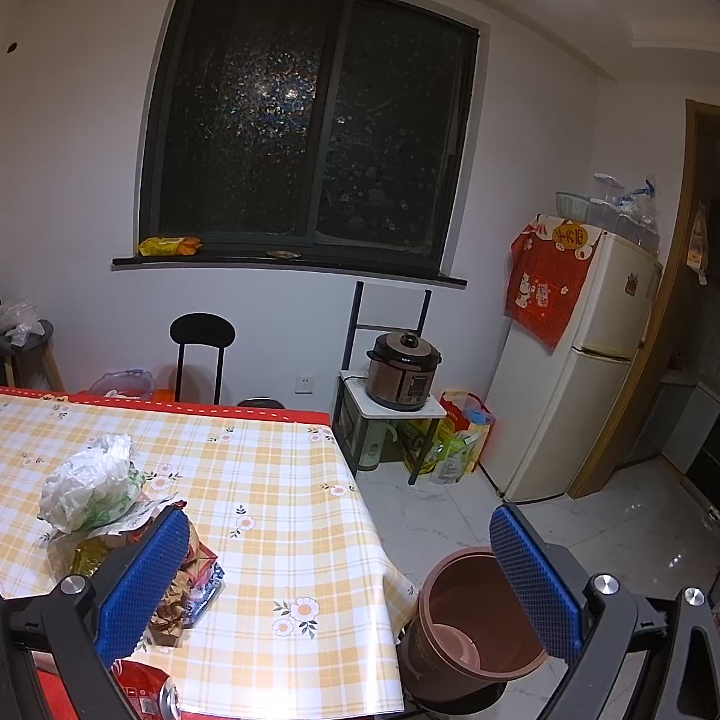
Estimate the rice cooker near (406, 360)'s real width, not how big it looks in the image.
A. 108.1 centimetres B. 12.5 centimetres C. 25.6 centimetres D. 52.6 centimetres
C
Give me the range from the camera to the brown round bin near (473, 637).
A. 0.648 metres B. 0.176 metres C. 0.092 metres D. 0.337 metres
A
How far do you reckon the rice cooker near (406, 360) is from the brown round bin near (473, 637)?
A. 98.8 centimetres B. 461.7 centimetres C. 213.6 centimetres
A
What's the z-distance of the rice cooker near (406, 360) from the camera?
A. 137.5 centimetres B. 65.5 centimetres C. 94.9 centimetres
A
